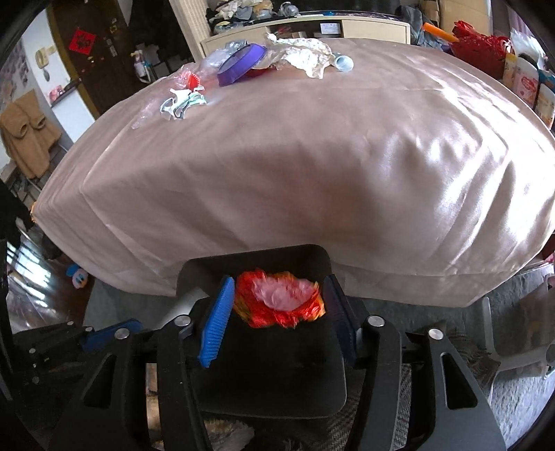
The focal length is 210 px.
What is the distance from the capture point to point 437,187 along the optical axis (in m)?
0.11

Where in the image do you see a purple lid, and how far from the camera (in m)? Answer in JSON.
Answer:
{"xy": [240, 64], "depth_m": 0.182}

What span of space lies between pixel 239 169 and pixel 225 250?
133 millimetres

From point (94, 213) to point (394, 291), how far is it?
407 mm

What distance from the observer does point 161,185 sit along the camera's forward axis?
150 mm

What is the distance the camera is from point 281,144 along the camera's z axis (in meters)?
0.12

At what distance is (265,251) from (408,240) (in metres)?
0.15

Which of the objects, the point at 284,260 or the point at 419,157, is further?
the point at 284,260

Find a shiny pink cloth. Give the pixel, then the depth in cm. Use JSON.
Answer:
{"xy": [295, 166], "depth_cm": 12.5}

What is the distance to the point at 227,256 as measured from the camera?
255 millimetres

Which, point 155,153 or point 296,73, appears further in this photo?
point 296,73

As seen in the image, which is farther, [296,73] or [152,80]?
[152,80]

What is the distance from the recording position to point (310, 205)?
156 millimetres

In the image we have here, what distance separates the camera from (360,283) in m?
0.27

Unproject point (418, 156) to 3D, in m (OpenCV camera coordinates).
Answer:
(0.083, -0.042, 0.101)

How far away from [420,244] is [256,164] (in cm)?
15.6

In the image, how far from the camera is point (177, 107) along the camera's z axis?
0.17 meters

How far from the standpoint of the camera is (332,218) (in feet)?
0.54

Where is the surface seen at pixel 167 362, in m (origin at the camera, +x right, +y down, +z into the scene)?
(-0.036, 0.044, 0.053)
